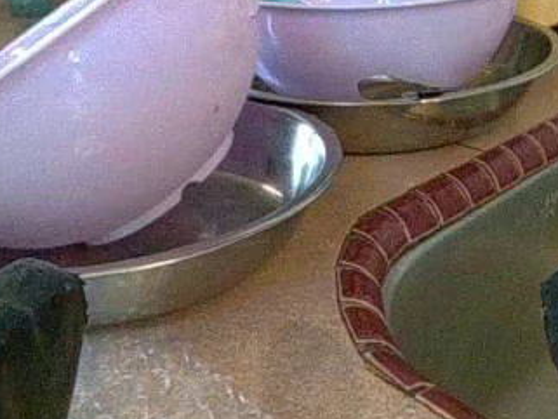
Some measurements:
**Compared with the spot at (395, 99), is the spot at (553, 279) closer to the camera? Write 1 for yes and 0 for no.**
1

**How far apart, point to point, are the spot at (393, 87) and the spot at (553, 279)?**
around 207mm

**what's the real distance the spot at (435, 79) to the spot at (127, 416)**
around 197mm

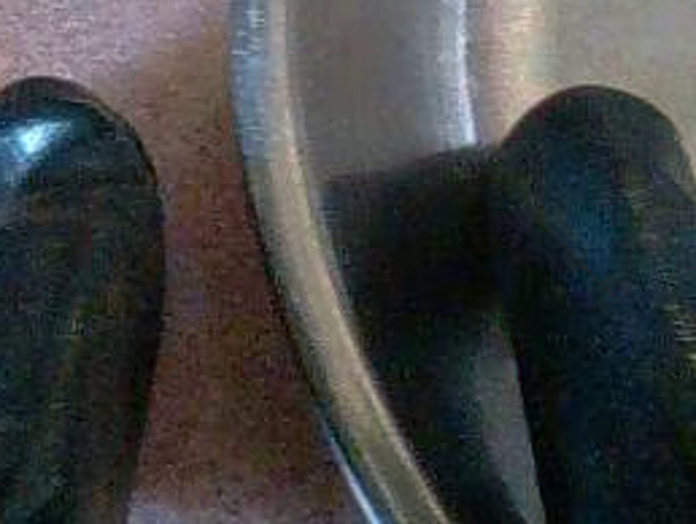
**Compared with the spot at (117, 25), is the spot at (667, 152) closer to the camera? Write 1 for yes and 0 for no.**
1

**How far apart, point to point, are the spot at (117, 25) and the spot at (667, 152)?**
around 65mm

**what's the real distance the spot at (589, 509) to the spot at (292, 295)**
around 28mm

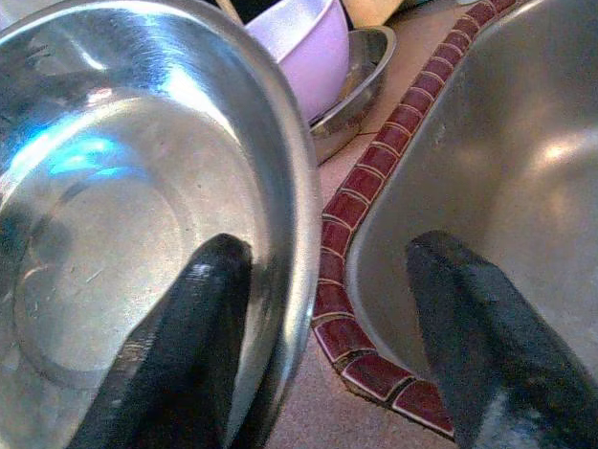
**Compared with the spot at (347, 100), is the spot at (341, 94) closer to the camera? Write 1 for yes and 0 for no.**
0

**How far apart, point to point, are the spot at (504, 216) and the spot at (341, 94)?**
around 169mm

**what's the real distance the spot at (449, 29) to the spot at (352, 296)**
around 240mm

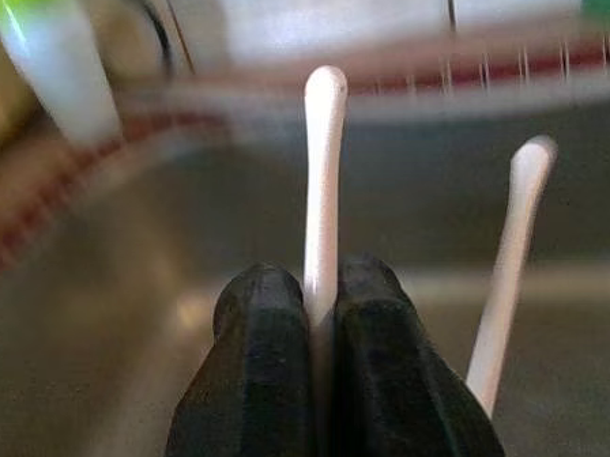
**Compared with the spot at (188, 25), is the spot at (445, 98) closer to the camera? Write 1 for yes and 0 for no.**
1

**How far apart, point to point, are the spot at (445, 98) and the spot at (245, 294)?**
around 247mm

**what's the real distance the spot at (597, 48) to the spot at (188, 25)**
around 260mm

